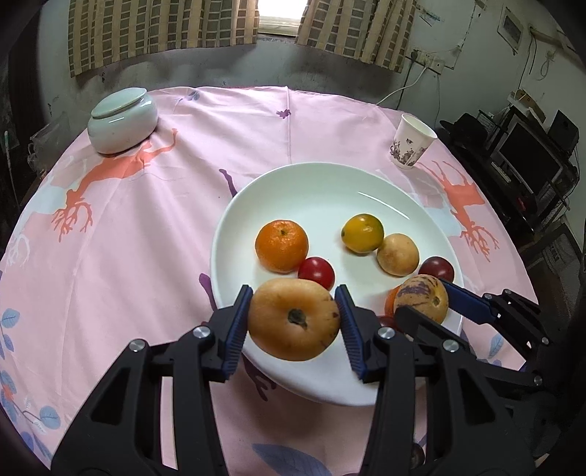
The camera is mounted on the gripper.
Q: distance between the tan round fruit at pixel 293,319 and the white plate at pixel 322,190?
(A) 18.8 cm
(B) 28.0 cm
A
Q: distance between the point at 130,195 and the point at 452,85?
(A) 145.4 cm
(B) 82.0 cm
A
Q: distance between the point at 157,245 and the point at 341,126?
(A) 148.5 cm
(B) 94.2 cm
(C) 59.7 cm
(D) 37.9 cm
D
Q: distance between the point at 372,345 and the point at 192,275?
(A) 10.4 cm
(B) 15.8 cm
B
Which has more distance from the camera: the tan round fruit at pixel 293,319 or the point at 157,245?
(A) the tan round fruit at pixel 293,319
(B) the point at 157,245
B
distance camera the white plate at pixel 322,190
(A) 25.9 cm
(B) 54.9 cm
(C) 116.4 cm
A
